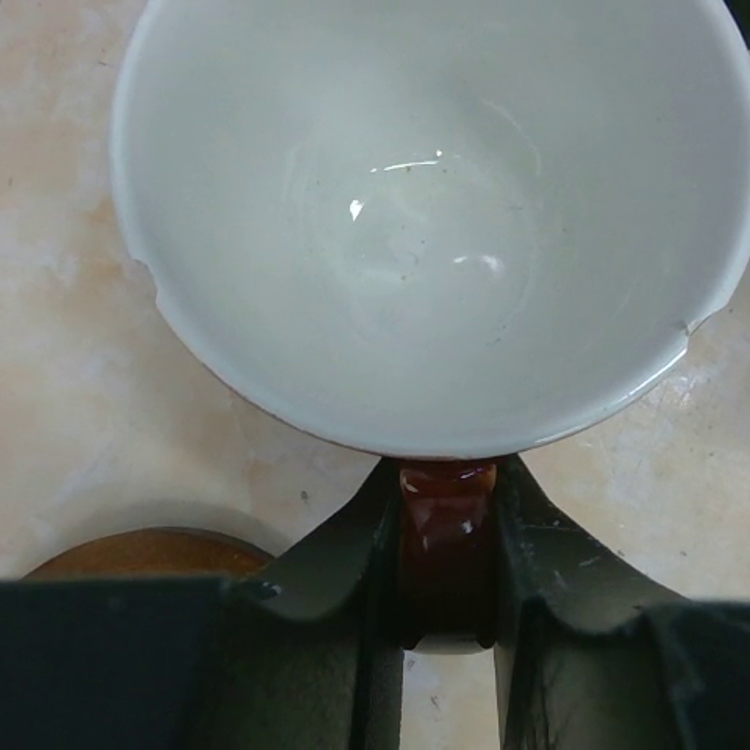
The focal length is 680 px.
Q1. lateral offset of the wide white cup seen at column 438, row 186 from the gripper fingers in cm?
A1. left: 0.4 cm

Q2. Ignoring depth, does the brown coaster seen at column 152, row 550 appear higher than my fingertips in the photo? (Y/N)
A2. N

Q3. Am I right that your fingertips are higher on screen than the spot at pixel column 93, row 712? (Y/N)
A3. Y

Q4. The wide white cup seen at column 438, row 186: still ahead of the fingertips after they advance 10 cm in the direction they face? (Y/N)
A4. N

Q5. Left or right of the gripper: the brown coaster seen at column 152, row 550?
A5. left

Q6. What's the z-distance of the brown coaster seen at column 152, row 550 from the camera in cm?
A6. 18.0 cm

